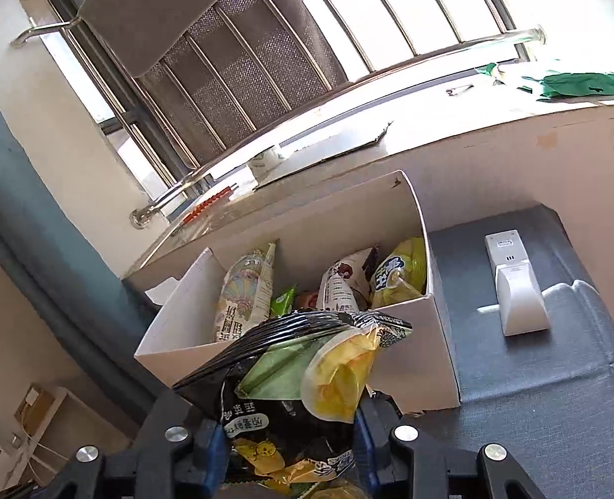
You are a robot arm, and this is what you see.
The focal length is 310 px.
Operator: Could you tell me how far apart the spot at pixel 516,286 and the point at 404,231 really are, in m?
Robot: 0.144
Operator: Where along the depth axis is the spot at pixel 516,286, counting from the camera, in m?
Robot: 0.225
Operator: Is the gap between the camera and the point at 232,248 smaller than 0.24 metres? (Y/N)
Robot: N
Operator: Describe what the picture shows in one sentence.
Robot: A gripper holds a mostly black snack bag in front of an open white box containing more packaged snacks, on a dark cloth-covered surface beside a barred window.
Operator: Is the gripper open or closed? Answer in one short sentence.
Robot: The gripper is closed around a bag.
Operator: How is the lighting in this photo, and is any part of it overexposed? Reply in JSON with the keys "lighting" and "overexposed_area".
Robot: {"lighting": "bright daylight", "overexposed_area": "the window and sill"}
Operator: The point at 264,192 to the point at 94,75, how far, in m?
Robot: 0.888
